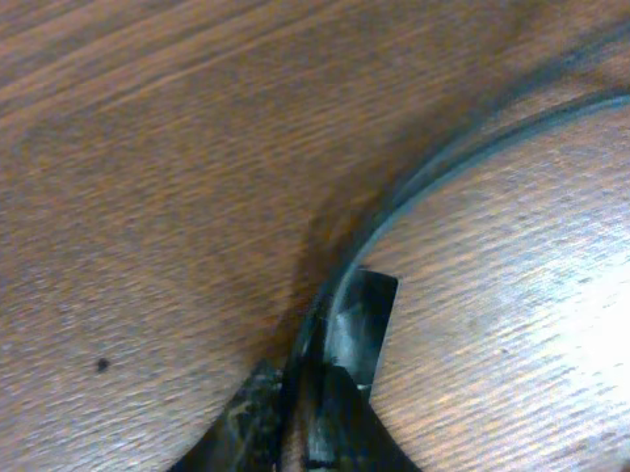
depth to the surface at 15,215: 3.8 inches.
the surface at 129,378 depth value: 3.9 inches.
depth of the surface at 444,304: 4.0 inches.
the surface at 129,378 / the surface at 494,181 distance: 3.8 inches.
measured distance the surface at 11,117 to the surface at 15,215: 0.9 inches.
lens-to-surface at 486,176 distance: 3.9 inches.
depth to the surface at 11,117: 3.7 inches.
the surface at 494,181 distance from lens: 3.9 inches.
